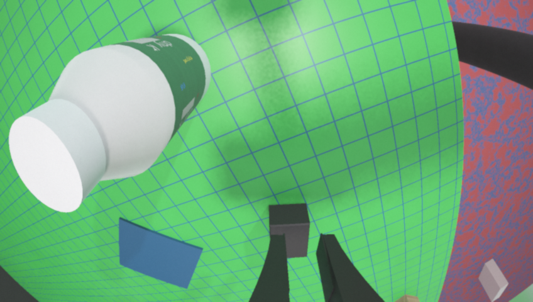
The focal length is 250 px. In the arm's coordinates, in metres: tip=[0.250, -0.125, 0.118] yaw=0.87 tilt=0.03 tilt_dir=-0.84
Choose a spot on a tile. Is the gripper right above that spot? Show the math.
Tile: at (156, 254)
Spot straight below the gripper: (291, 174)
Offset right in the image: about -0.129 m
Offset up in the image: about -0.105 m
Image right, in the arm's axes = (cos(yaw), sin(yaw)) = (cos(0.87), sin(0.87)) = (0.645, 0.764)
Image up, in the arm's axes = (-sin(yaw), cos(yaw)) = (-0.764, 0.645)
Move = offset right * image right + offset up * image up = -0.129 * (0.645, 0.764) + (-0.105) * (-0.764, 0.645) = (-0.003, -0.166) m
Target = tip + move = (0.250, -0.125) + (-0.003, -0.166) = (0.247, -0.291) m
Distance to move = sqrt((-0.003)^2 + (-0.166)^2) = 0.166 m
Lined up (within 0.02 m)? 0.166 >= 0.02, so no
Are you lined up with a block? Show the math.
Block: at (292, 227)
Spot straight below the gripper: (291, 174)
Offset right in the image: about 0.002 m
Offset up in the image: about -0.031 m
Image right, in the arm's axes = (cos(yaw), sin(yaw)) = (cos(0.87), sin(0.87)) = (0.645, 0.764)
Image up, in the arm's axes = (-sin(yaw), cos(yaw)) = (-0.764, 0.645)
Move = offset right * image right + offset up * image up = 0.002 * (0.645, 0.764) + (-0.031) * (-0.764, 0.645) = (0.025, -0.018) m
Target = tip + move = (0.250, -0.125) + (0.025, -0.018) = (0.275, -0.143) m
Distance to move = sqrt(0.025^2 + (-0.018)^2) = 0.031 m
Lined up (within 0.02 m)? 0.031 >= 0.02, so no
